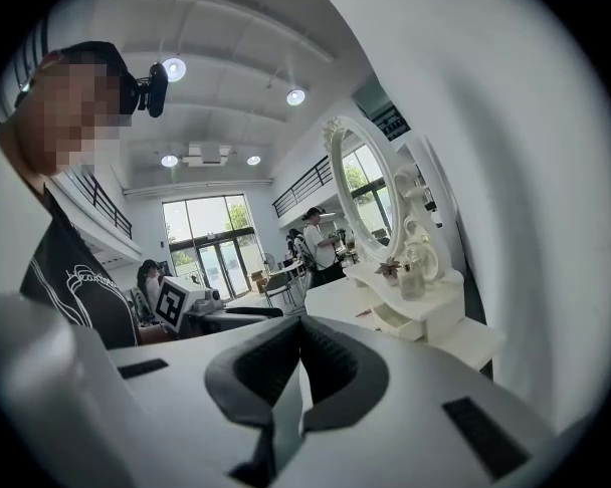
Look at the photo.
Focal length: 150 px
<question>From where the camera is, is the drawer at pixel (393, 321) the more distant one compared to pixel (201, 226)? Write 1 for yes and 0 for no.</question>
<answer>0</answer>
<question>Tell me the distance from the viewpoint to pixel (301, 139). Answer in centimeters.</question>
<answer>469.8</answer>
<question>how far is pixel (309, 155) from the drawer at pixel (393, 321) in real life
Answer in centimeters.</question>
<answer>542.2</answer>
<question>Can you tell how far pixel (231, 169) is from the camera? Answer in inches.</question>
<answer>207.2</answer>
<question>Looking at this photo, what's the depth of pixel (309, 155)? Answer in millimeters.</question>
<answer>4698</answer>
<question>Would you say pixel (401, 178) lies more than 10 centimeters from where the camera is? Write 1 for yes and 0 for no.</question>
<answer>1</answer>
